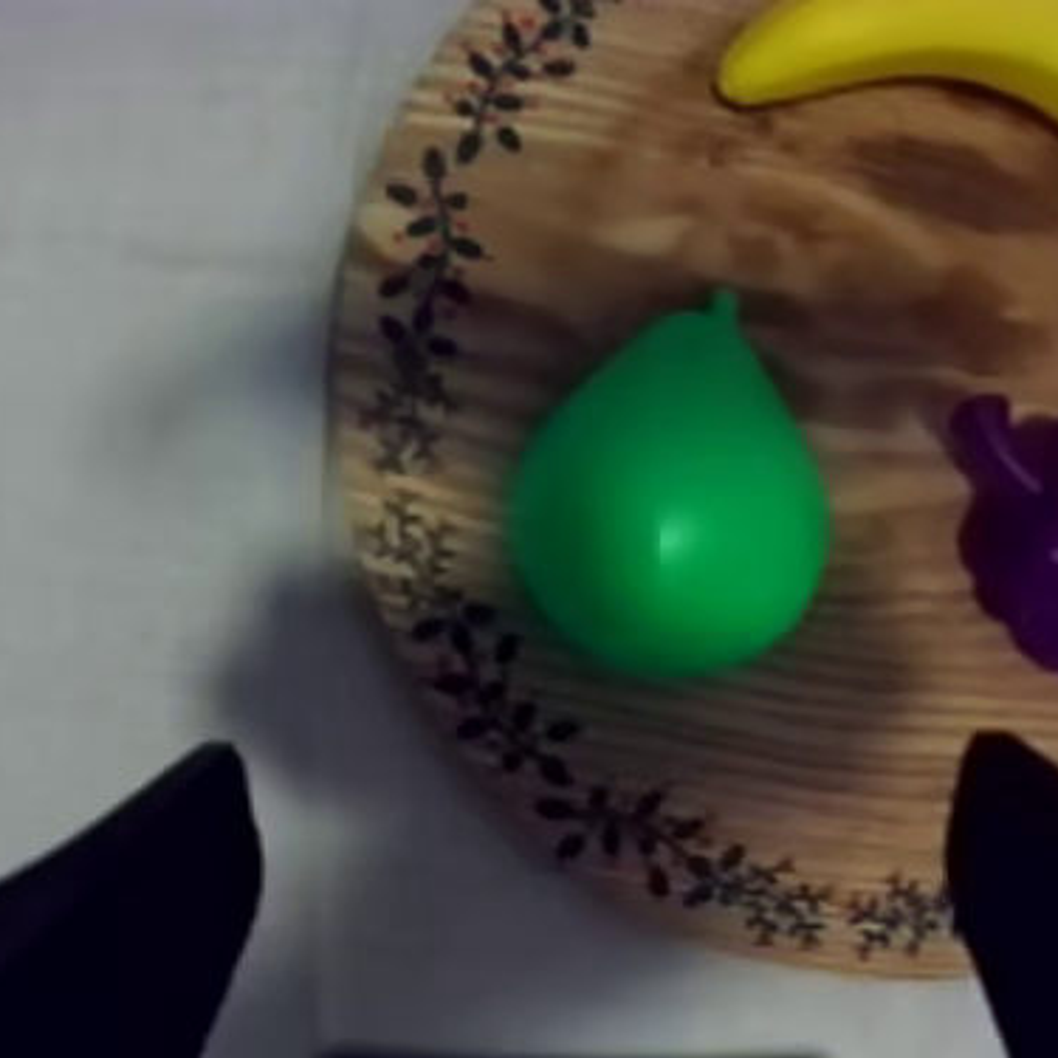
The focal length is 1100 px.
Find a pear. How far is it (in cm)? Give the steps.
Position in the image: (672, 514)
Edges: (592, 374), (740, 663)
Apparent size = √((740 - 592)² + (663 - 374)²) = 325 px
Real size ≈ 6.4 cm
Depth = focal length × real size / apparent size = 1100 × 6.4 / 325 = 21.7 cm
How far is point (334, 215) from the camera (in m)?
0.24
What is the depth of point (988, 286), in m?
0.27
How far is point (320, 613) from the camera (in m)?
0.24
